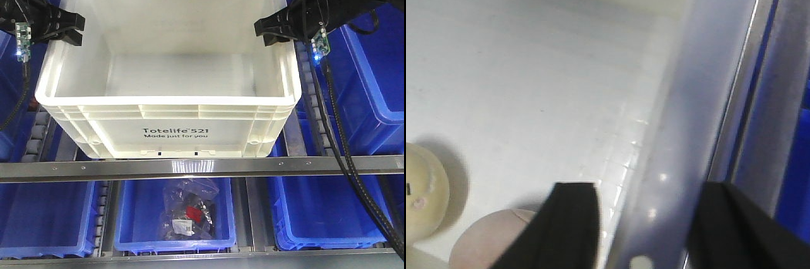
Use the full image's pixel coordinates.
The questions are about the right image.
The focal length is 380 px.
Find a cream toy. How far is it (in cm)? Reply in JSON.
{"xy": [416, 193], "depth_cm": 26.5}
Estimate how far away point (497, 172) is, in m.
0.328
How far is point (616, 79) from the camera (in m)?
0.321
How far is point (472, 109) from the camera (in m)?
0.347
